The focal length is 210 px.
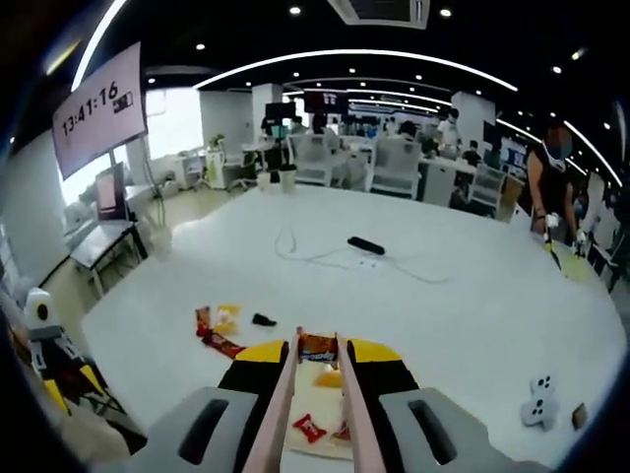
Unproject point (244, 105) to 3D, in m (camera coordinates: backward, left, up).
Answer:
(-5.061, 2.255, 4.228)

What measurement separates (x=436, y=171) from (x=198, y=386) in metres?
2.900

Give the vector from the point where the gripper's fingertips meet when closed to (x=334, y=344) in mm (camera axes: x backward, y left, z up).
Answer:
(9, 2, -6)

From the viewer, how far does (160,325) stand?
0.347 metres

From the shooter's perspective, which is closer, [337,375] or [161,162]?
[337,375]

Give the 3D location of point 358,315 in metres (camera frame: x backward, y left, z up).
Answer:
(-0.403, -0.082, -0.146)

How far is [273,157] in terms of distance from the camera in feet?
12.240

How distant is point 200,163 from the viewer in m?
3.598

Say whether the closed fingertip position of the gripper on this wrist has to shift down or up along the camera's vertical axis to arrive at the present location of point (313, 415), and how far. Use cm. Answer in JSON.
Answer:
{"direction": "down", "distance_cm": 19.5}

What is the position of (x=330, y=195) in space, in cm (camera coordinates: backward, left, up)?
(-99.0, -5.7, 23.6)

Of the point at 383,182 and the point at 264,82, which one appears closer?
the point at 383,182

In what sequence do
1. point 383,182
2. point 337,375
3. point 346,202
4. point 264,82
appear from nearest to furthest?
point 337,375 → point 346,202 → point 383,182 → point 264,82

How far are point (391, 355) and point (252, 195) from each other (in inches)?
41.02

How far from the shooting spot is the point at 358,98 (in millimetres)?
5036

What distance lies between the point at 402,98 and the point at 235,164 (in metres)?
4.936

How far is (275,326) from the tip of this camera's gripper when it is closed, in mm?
290

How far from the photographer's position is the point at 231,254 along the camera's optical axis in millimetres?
582

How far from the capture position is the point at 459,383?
0.802 feet

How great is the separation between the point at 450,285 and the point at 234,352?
522 mm

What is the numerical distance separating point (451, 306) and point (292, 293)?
1.227 ft

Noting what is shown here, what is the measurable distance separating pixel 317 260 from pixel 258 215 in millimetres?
378

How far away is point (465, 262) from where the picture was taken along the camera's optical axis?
1.768ft

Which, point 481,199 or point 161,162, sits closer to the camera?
point 481,199

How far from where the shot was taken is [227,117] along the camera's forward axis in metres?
4.741

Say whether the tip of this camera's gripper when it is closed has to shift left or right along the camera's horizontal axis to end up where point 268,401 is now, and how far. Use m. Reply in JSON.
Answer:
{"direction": "left", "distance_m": 0.028}

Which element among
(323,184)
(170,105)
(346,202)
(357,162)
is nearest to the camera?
(346,202)

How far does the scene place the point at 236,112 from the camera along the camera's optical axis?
16.117 feet
